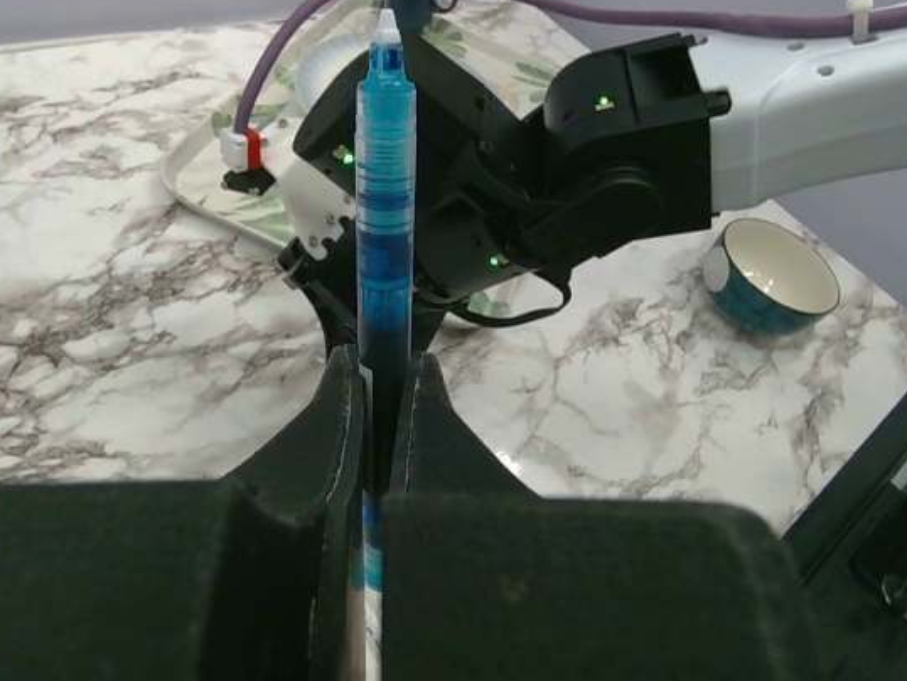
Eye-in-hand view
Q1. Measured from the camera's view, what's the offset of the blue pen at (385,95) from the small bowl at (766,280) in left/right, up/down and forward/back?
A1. Left: 32.9 centimetres, then up: 2.5 centimetres, then back: 51.6 centimetres.

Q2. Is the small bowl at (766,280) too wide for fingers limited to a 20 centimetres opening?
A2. Nope.

